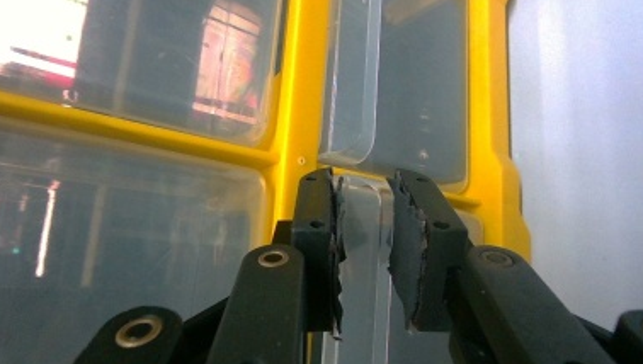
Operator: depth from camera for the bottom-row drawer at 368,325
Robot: 3.5 inches
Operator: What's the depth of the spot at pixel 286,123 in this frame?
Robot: 4.2 inches
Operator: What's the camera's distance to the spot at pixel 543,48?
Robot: 6.6 inches
